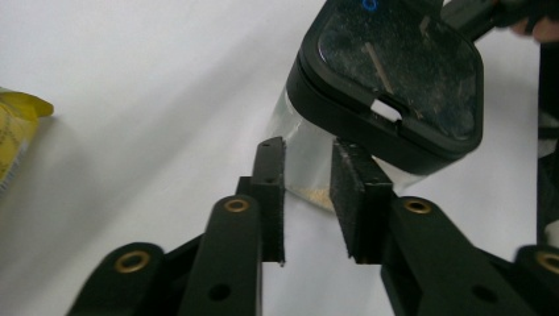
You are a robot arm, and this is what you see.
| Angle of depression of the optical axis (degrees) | 60 |
